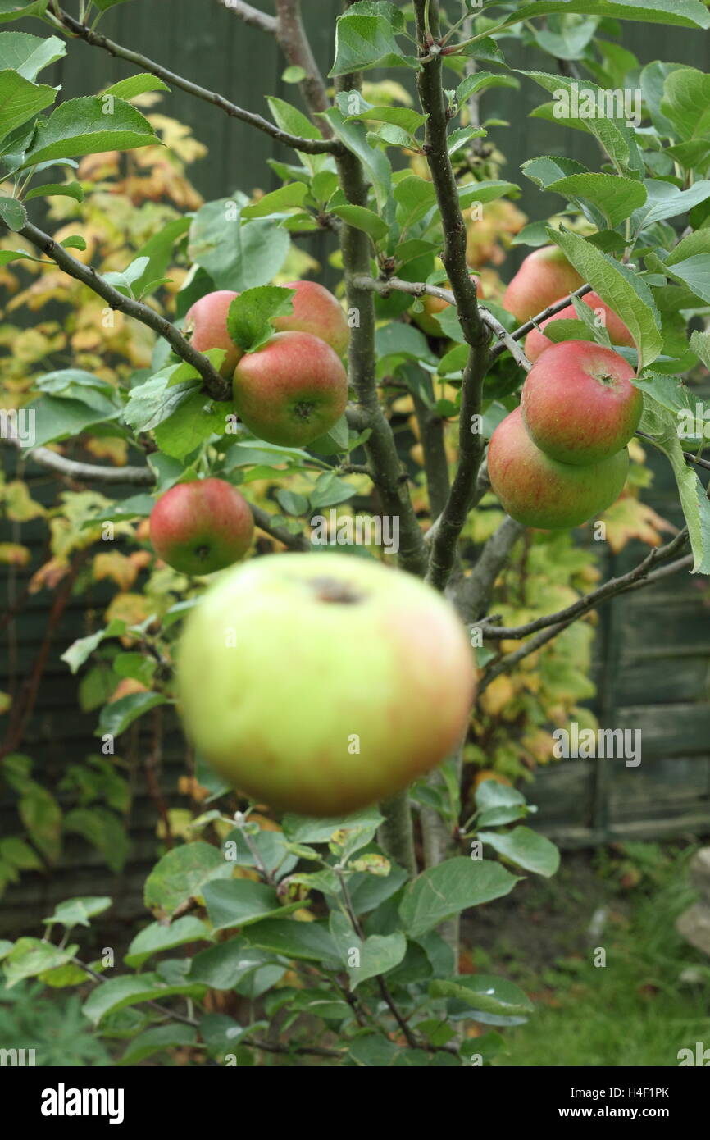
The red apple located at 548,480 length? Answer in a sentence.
Measured along its longest side, the red apple located at 548,480 is about 2.6 inches.
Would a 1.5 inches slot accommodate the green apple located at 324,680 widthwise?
no
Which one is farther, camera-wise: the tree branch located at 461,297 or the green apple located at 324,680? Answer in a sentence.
Between the tree branch located at 461,297 and the green apple located at 324,680, the greater distance from the camera belongs to the tree branch.
